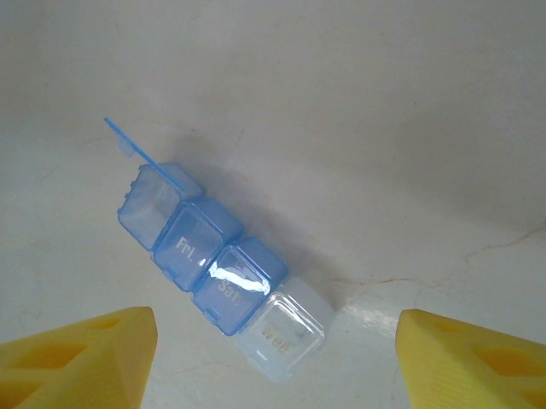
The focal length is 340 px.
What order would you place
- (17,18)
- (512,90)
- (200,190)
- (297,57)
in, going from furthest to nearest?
(17,18) > (200,190) > (297,57) > (512,90)

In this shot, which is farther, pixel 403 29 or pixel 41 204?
pixel 41 204

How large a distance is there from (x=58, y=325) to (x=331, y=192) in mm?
230

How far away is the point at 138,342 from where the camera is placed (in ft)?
0.273

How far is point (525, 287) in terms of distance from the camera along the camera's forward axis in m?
0.121

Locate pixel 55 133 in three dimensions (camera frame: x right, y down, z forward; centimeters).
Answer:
(-13.6, -4.5, 21.0)

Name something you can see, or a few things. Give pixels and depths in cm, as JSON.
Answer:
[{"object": "pill box", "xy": [217, 273], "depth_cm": 15.0}]

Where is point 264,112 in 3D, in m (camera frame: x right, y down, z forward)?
(-0.003, -0.041, 0.151)

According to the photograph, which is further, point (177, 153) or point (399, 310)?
point (177, 153)

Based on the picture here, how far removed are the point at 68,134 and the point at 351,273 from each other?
7.32 inches

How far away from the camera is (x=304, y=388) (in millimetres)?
167

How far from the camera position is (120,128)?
187 mm

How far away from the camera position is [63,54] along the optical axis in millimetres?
195

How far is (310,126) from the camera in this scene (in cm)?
14.3

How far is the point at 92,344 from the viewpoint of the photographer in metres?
0.069

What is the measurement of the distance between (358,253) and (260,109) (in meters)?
0.077

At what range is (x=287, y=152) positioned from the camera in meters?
0.149

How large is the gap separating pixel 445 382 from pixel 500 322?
77 mm
